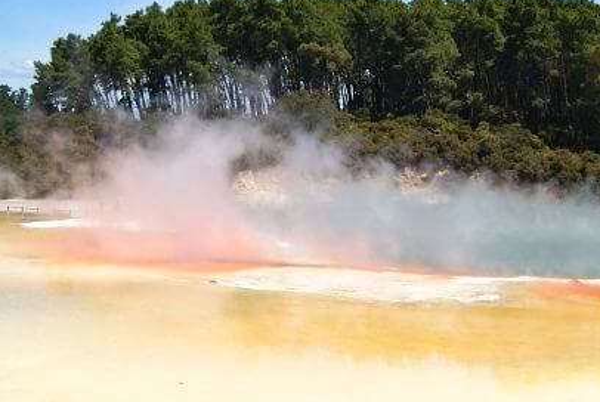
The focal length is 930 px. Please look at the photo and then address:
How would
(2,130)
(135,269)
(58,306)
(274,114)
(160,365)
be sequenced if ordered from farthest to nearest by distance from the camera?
1. (2,130)
2. (274,114)
3. (135,269)
4. (58,306)
5. (160,365)

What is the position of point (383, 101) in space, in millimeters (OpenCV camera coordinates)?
(6194, -7392, 68003)

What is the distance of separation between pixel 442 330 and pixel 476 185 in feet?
113

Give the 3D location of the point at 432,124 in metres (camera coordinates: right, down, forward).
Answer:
(8.71, -5.02, 60.39)

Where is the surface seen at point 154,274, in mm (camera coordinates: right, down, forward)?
(-4565, 2271, 29989)

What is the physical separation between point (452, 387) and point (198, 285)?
12.8m

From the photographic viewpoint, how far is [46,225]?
153 ft

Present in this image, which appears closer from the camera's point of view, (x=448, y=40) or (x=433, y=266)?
(x=433, y=266)

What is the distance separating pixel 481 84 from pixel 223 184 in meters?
21.7

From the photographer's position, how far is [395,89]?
66768 mm

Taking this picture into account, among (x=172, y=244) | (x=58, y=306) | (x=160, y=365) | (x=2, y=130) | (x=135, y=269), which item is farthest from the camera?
(x=2, y=130)

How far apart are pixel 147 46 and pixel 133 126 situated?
7971 mm

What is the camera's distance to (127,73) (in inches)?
2654

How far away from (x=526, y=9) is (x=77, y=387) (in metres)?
50.9

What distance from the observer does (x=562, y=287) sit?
2736 cm

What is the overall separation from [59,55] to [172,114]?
12364 mm

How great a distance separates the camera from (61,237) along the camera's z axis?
41357 mm

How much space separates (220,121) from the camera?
61.1 m

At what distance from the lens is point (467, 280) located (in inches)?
1127

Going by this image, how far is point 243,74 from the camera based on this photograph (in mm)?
67895

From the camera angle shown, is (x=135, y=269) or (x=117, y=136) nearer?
(x=135, y=269)

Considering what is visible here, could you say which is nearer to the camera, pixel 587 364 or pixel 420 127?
pixel 587 364

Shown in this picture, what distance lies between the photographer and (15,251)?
35.7 metres
